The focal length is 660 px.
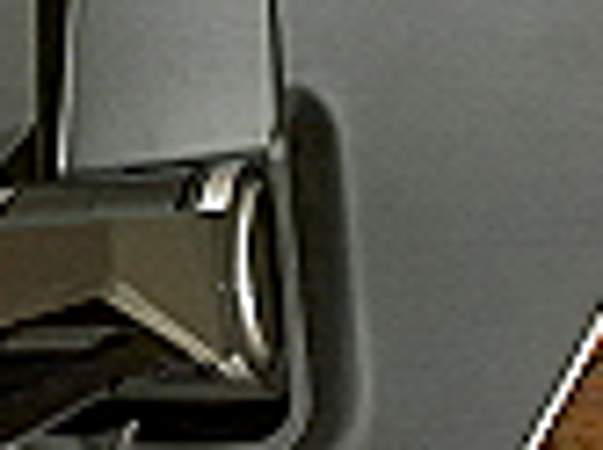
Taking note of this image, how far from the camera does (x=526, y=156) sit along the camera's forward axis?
1.274 ft

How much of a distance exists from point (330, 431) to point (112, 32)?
33.2 cm

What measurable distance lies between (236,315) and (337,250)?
9.8 cm

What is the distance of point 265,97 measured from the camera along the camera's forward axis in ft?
1.463

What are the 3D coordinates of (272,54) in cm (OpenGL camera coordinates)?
(-2.0, 11.9, -44.8)

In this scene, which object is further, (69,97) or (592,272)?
(69,97)

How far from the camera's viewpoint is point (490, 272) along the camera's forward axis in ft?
1.270

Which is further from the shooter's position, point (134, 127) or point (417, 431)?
point (134, 127)

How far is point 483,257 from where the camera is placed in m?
0.388

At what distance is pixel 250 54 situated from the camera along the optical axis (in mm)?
457

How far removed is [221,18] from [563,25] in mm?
227

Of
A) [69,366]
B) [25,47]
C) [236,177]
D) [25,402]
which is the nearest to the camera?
[25,402]

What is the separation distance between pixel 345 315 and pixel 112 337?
0.171m

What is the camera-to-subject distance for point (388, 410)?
0.391m

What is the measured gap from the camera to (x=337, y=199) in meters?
0.403

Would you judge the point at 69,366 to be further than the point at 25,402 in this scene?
Yes

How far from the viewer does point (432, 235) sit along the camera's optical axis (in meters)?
0.393

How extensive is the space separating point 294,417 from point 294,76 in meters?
0.207

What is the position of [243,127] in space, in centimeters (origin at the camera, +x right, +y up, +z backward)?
(-4.0, 6.8, -44.8)

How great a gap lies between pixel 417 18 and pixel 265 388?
240mm

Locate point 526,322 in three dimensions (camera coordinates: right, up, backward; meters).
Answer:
(0.124, -0.054, -0.383)

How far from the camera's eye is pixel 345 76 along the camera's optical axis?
0.409 meters

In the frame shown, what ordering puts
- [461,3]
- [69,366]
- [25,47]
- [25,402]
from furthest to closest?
1. [25,47]
2. [461,3]
3. [69,366]
4. [25,402]
